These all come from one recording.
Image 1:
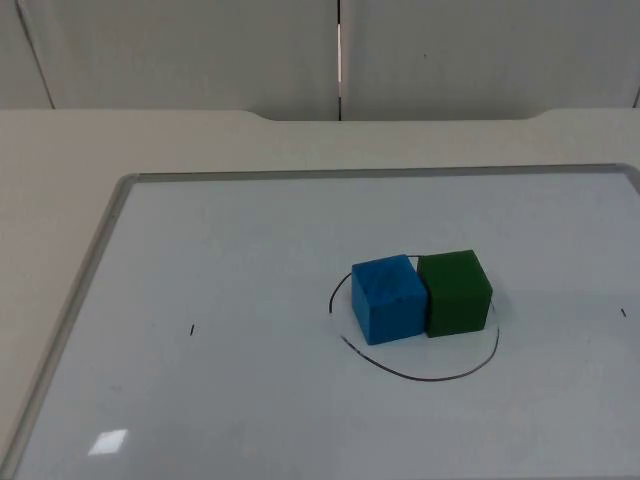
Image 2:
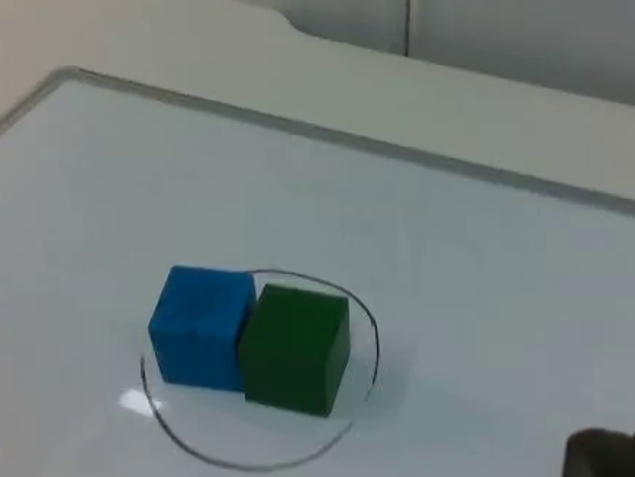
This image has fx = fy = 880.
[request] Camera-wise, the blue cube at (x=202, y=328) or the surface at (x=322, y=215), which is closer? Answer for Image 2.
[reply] The blue cube at (x=202, y=328)
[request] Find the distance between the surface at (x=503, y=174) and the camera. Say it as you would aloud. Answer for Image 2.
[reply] Sixty-three centimetres
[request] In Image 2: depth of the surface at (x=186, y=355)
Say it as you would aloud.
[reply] Forty-eight centimetres
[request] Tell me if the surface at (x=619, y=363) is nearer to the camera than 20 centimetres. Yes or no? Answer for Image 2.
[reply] No
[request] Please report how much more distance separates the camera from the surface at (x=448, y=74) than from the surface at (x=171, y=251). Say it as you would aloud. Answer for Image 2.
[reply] Fifteen centimetres
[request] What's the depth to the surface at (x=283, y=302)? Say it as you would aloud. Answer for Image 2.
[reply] Forty-eight centimetres
